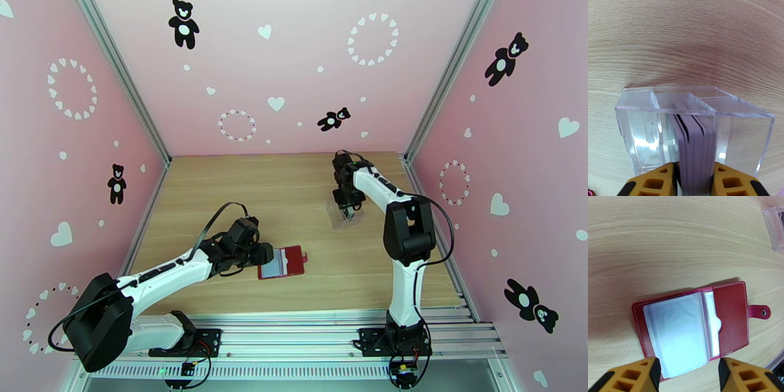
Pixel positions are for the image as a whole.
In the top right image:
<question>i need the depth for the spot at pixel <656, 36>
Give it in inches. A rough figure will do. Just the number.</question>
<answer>5</answer>
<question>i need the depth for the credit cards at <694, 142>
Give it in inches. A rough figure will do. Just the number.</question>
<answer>2</answer>
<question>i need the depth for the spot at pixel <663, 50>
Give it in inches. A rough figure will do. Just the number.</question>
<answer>5</answer>
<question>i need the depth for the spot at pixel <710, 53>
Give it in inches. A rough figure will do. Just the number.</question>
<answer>5</answer>
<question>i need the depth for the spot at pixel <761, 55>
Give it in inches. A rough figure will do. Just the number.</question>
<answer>5</answer>
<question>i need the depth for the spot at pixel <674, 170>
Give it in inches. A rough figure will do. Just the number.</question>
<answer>3</answer>
